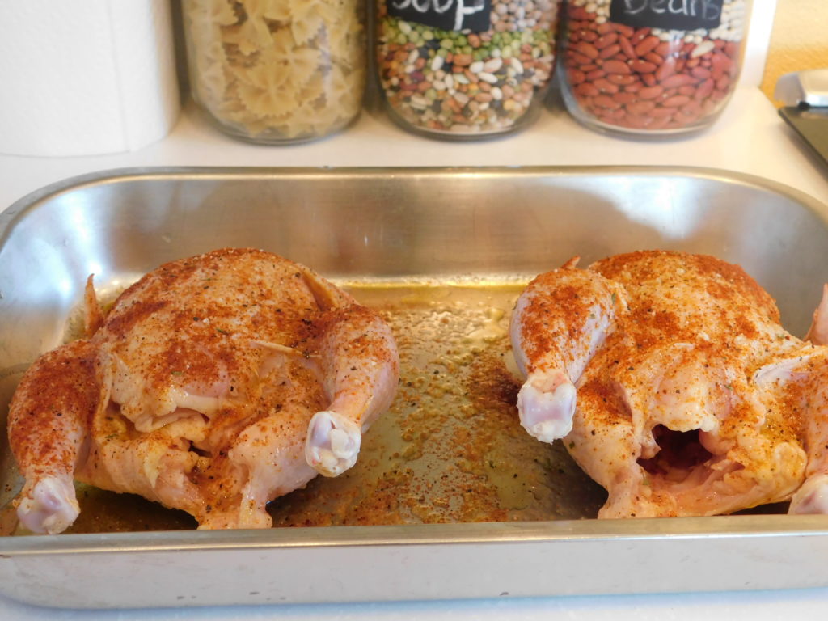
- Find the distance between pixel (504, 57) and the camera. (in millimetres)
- 816 mm
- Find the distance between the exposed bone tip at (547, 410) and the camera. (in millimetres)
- 600 mm
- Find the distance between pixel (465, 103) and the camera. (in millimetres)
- 835 mm
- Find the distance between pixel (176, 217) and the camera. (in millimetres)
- 807 mm
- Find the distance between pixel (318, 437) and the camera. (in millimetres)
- 577 mm
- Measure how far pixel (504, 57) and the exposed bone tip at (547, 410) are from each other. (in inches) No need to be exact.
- 12 in
